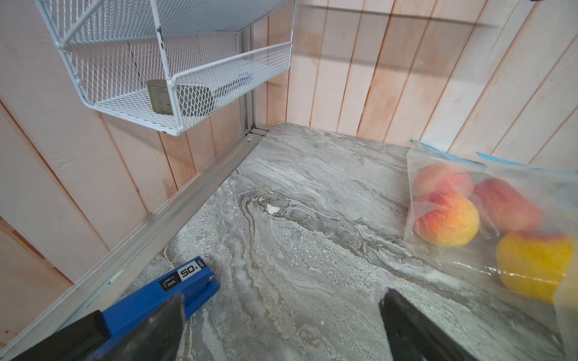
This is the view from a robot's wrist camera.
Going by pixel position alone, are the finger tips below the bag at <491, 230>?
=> Yes.
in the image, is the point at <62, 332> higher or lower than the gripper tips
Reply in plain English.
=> In the image, the point at <62, 332> appears lower than the gripper tips.
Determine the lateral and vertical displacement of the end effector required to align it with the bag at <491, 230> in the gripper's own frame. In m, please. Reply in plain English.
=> The gripper should go 0.242 m right and 0.063 m down.
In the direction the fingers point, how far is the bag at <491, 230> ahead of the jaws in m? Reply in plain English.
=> Roughly 0.125 m.
